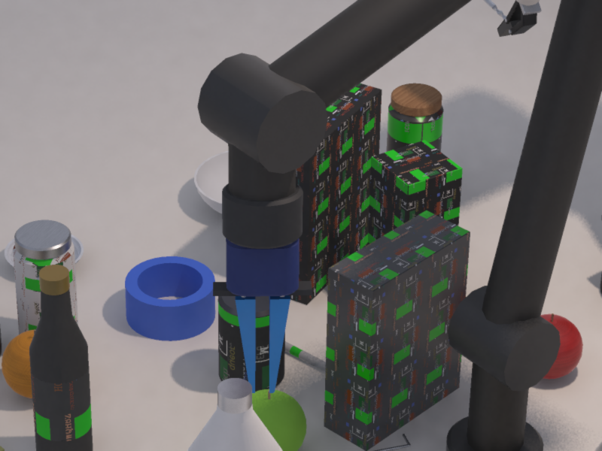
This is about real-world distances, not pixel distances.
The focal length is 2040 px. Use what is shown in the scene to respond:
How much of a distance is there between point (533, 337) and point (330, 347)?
234 mm

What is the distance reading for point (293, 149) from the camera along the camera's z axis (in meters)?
1.743

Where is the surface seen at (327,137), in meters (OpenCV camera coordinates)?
(0.030, -0.101, 2.317)

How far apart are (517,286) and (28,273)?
562mm

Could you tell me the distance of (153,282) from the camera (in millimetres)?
2393

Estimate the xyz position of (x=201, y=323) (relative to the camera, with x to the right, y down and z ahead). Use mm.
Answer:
(-115, 113, 2343)

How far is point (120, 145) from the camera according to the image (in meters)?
2.708

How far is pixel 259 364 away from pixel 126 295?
0.686 ft

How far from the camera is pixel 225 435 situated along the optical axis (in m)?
1.753

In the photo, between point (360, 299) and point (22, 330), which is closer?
point (360, 299)

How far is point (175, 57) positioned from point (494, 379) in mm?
1019

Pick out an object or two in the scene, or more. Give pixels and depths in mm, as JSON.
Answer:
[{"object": "bottle", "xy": [59, 370], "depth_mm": 2067}]

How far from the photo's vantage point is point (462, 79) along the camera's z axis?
287.9 centimetres

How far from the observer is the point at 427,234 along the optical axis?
2151 millimetres

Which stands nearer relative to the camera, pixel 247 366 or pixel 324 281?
pixel 247 366

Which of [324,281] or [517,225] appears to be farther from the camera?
[324,281]

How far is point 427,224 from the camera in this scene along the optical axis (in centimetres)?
216.8

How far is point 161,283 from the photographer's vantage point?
7.873 ft
